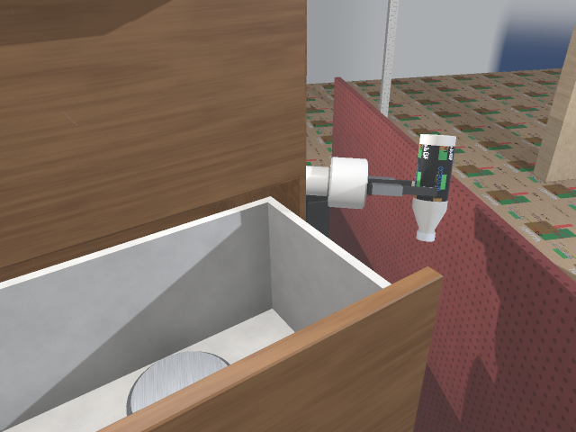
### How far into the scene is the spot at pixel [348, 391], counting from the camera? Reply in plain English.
I'd say 263 mm.

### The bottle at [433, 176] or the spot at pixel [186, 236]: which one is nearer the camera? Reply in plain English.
The spot at pixel [186, 236] is the nearer one.

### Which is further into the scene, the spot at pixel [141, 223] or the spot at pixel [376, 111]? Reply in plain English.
The farther one is the spot at pixel [376, 111].

